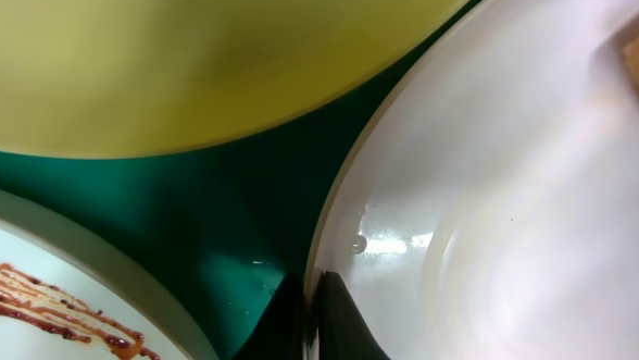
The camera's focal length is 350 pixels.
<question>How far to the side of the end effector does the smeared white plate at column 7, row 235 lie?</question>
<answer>7.1 centimeters to the left.</answer>
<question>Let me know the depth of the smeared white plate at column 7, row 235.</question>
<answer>Around 8.2 centimeters.</answer>
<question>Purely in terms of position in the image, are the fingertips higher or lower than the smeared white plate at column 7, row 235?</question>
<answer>Lower.</answer>
